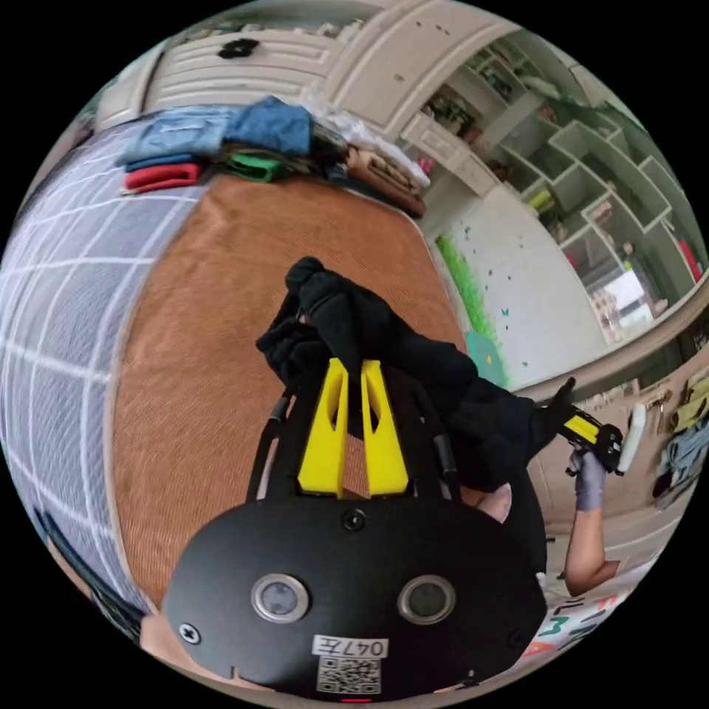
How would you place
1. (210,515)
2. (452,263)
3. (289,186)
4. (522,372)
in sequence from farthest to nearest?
(452,263) → (522,372) → (289,186) → (210,515)

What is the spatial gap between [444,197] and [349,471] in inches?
98.43

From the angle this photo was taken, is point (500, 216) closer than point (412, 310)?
No

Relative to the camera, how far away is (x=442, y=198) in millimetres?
1679

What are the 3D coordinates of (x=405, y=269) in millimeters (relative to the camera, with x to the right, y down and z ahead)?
(145, -264, 560)

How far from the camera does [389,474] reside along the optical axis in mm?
64

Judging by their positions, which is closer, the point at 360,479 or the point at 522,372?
the point at 360,479

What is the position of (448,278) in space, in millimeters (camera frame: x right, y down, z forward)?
(869, -766, 1741)

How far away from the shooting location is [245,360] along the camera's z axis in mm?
279

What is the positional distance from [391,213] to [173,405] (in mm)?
858

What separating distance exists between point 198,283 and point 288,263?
179 millimetres

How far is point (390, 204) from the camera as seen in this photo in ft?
2.21

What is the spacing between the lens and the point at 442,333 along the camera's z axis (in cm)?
52.5

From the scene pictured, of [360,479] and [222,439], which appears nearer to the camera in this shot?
[222,439]

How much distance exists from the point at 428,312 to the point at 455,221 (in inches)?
70.99

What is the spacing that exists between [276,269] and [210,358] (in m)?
0.21

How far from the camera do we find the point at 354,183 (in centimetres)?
57.9

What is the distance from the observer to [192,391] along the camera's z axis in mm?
227

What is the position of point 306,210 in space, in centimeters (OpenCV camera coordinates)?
(-13.6, -40.7, 46.7)

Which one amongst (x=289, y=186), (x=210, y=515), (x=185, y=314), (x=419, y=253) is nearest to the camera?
(x=210, y=515)

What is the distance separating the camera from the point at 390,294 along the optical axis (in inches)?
18.98

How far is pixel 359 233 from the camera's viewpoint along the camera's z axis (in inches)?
20.79

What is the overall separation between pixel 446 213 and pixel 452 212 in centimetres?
7.6
